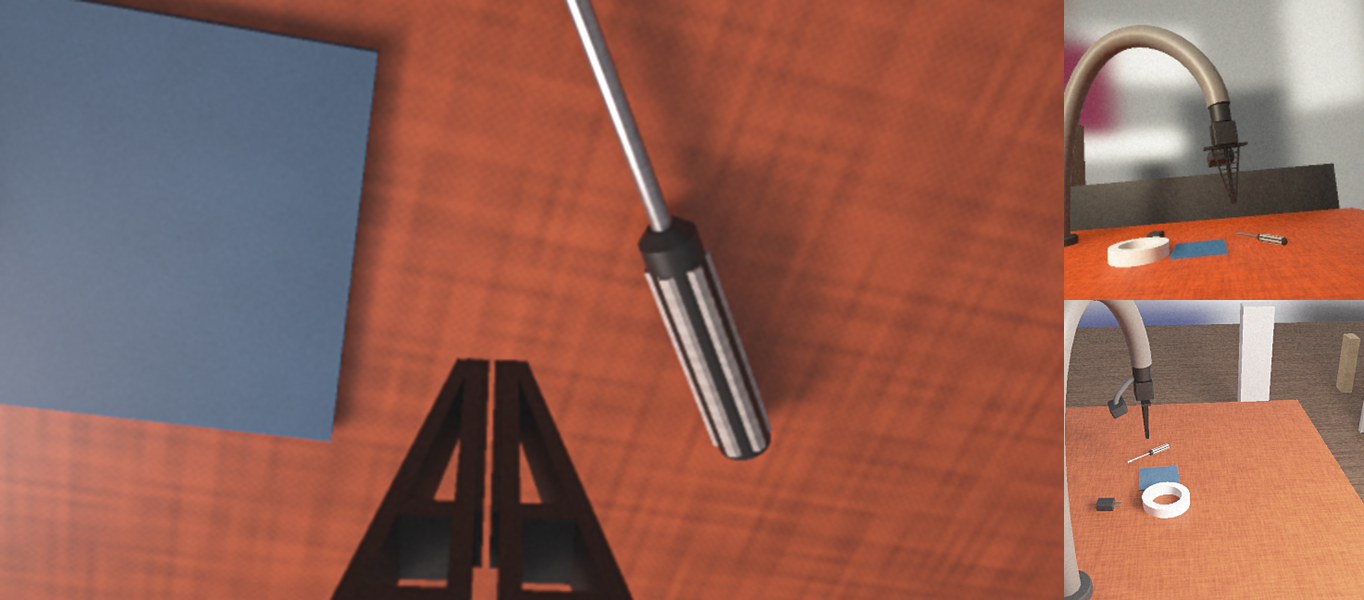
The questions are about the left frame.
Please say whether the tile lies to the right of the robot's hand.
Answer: Nope
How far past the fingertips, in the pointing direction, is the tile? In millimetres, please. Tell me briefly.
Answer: 70 millimeters ahead.
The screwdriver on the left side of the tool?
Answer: Nope
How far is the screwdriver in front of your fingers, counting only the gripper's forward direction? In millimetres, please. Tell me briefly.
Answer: Still 68 millimeters.
